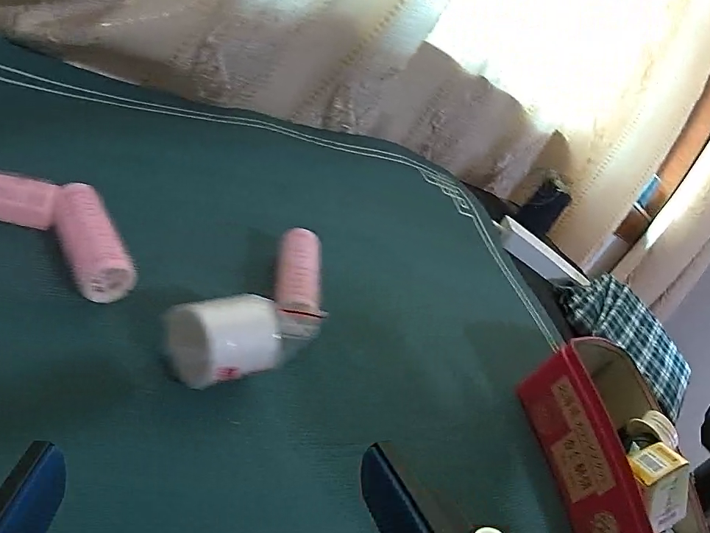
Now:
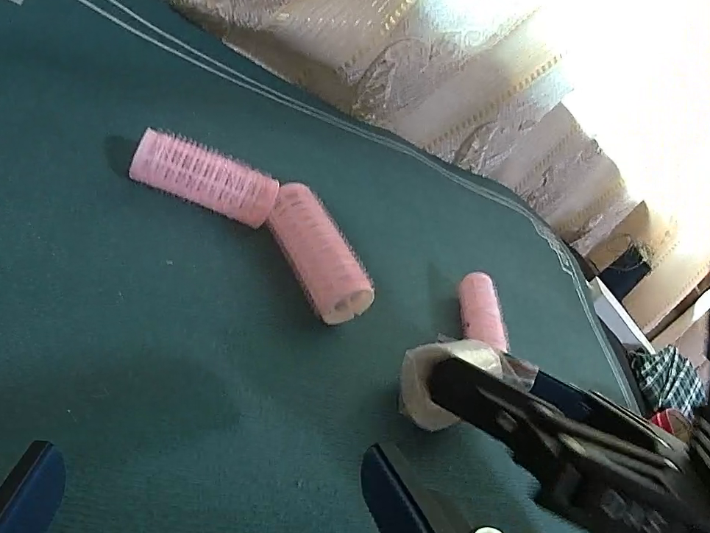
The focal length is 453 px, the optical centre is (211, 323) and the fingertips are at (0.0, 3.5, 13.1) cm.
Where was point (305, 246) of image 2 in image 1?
[70, 238]
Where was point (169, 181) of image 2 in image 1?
out of view
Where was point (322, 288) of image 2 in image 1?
[83, 272]
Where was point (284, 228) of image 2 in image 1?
[62, 226]
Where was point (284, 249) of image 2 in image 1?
[63, 243]
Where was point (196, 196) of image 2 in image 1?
out of view
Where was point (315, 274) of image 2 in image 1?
[79, 262]
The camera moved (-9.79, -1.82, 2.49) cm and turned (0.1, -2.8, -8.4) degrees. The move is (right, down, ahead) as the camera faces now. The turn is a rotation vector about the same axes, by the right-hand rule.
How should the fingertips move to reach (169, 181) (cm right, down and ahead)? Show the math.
Same point in image 1: out of view, so can't triangulate
Depth by eye ≈ 21.0 cm
Right of the camera ≈ -2.0 cm
Down from the camera ≈ -6.8 cm
Offset = (right, down, depth) - fingertips = (-2.0, -6.8, 21.0) - (0.0, 3.5, 13.1) = (-2.0, -10.3, 7.9) cm
Between the fingers? no
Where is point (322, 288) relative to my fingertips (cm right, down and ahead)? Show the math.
Same point in image 1: (83, 272)
Lens distortion: small
Corrected for the turn = (83, 272) rotated by (-0.1, 2.8, 8.4) degrees = (115, 257)
Shift in x = 115 - 322 = -207 px
Pixels from centre = 115 - 211 = -96 px
Depth = (focal length × move right - pixels from centre × move ahead) / shift = (453 × (-9.79) - (-96) × 2.49) / (-207) = (-4434.87 - (-239.04)) / (-207) = -4195.83 / (-207) = 20.3 cm
Right of the camera ≈ 5.1 cm
Down from the camera ≈ -1.6 cm
Offset = (right, down, depth) - fingertips = (5.1, -1.6, 20.3) - (0.0, 3.5, 13.1) = (5.1, -5.1, 7.2) cm
Between the fingers? no
